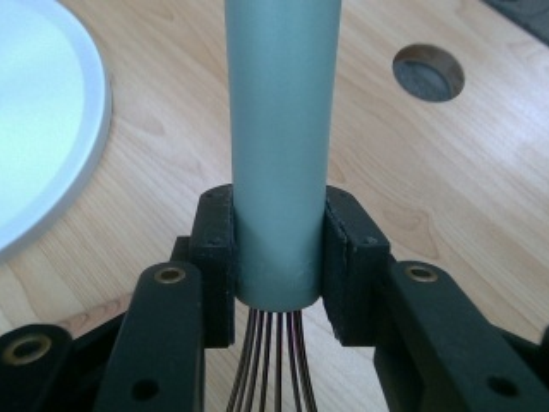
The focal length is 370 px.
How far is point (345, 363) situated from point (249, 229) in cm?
13.0

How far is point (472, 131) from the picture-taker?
0.244 m

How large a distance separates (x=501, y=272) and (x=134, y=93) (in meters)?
0.238

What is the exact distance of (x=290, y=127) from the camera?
0.078 m

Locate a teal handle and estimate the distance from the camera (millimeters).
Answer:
(282, 146), 79 millimeters

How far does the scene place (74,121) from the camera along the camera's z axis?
0.672ft

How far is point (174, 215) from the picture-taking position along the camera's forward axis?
20.3cm

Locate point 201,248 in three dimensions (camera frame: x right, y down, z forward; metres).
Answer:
(-0.015, 0.008, 0.074)

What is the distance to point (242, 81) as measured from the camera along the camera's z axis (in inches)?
3.00

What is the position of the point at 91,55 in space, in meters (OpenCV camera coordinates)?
(-0.112, -0.092, 0.220)

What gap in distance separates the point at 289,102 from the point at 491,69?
0.249m

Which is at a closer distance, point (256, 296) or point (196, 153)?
point (256, 296)

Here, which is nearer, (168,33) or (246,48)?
(246,48)

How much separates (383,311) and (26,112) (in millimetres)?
221

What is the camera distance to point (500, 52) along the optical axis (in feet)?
0.886

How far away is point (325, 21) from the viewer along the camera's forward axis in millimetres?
73

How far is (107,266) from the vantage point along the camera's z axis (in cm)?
19.0

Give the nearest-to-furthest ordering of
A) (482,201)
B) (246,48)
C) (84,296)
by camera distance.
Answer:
(246,48), (84,296), (482,201)
